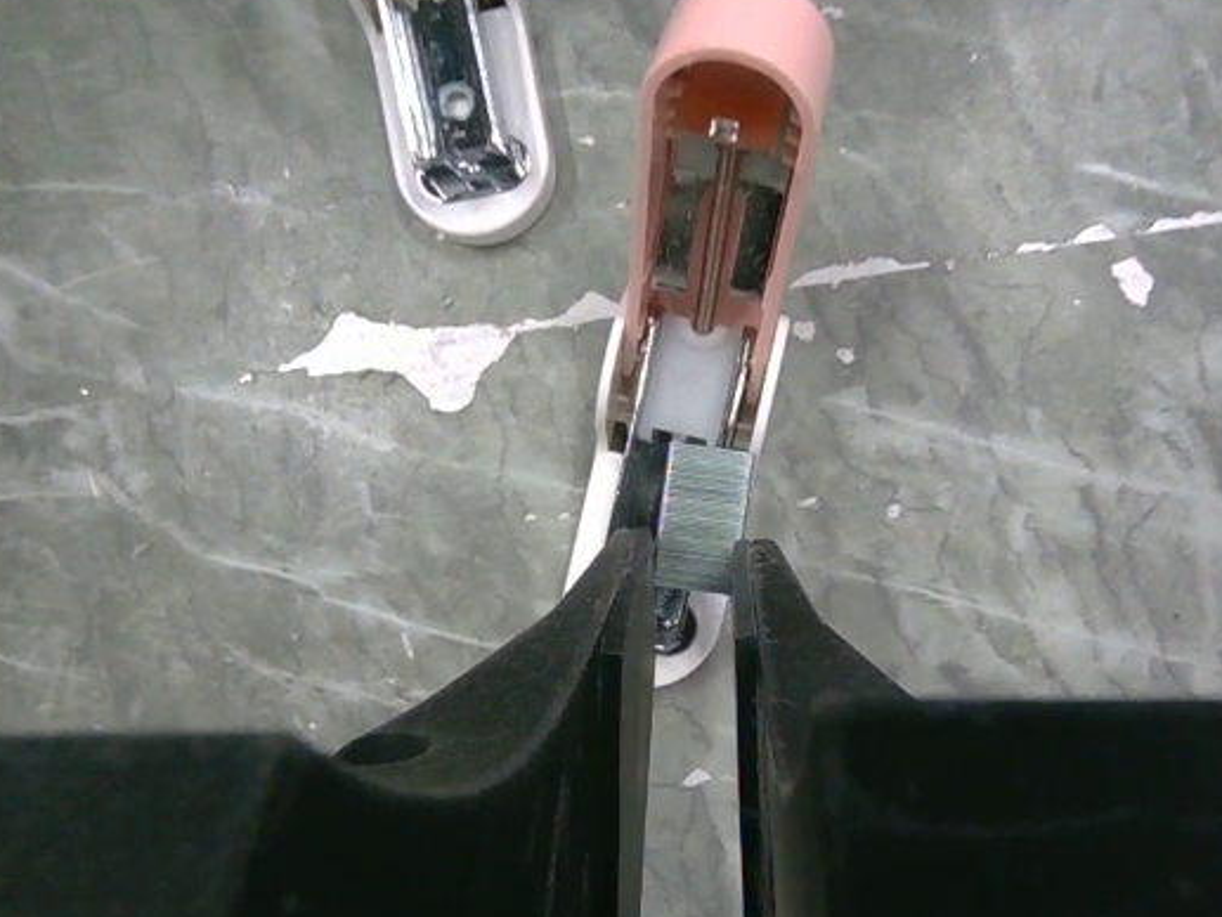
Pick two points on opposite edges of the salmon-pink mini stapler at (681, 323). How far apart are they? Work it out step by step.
True span ≈ 2.5 cm
Edge pixels: (623, 314), (784, 341)
Apparent span = √((784 − 623)² + (341 − 314)²) = 163 px
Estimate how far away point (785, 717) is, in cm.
7.8
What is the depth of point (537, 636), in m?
0.10
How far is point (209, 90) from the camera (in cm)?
18.6
